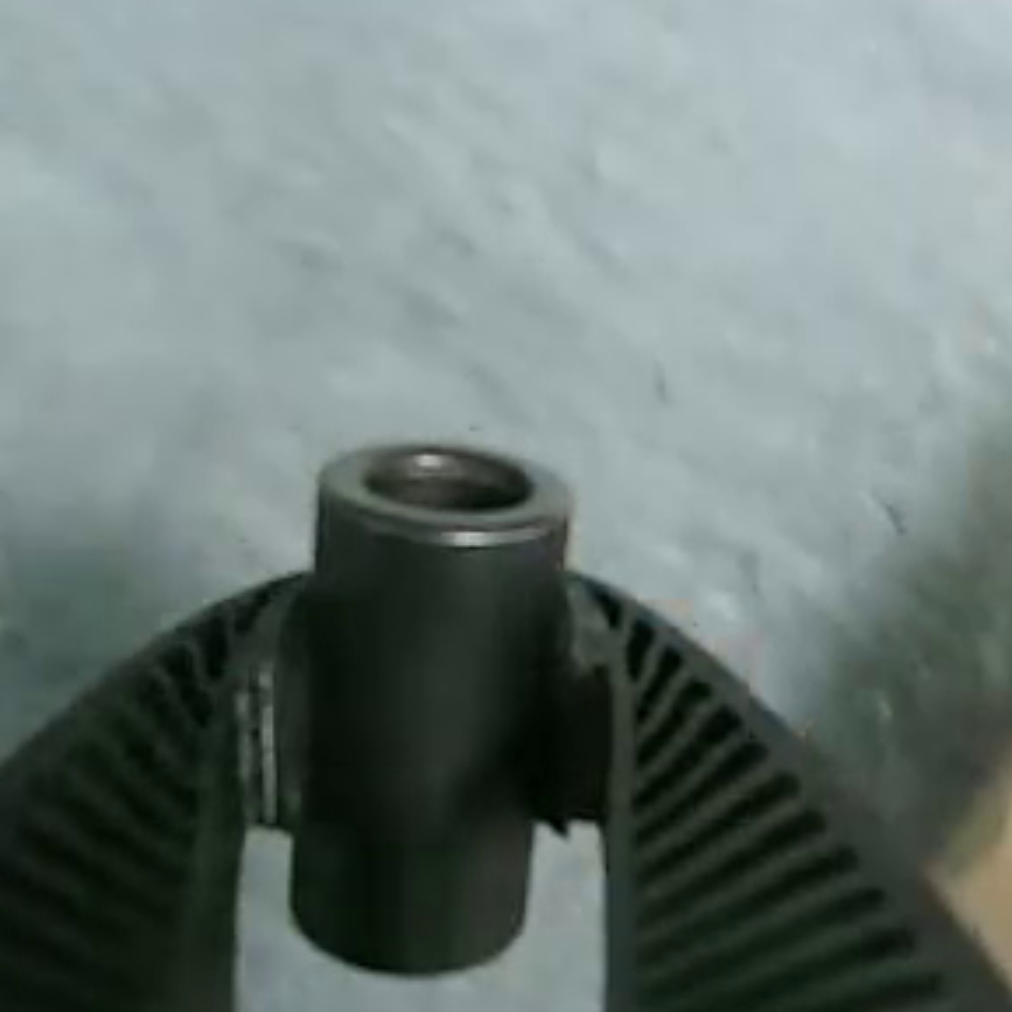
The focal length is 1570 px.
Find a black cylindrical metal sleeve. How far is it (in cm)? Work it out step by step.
Position in the image: (425, 625)
Opposite edges: (397, 972), (444, 449)
Size in the image = √((444 − 397)² + (972 − 449)²) = 525 px
True size ≈ 3.9 cm
Distance = focal length × true size ÷ size in the image = 1570 × 3.9 ÷ 525 = 11.7 cm
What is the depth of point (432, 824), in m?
0.114
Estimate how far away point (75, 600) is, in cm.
22.3
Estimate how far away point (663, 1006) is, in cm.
8.3
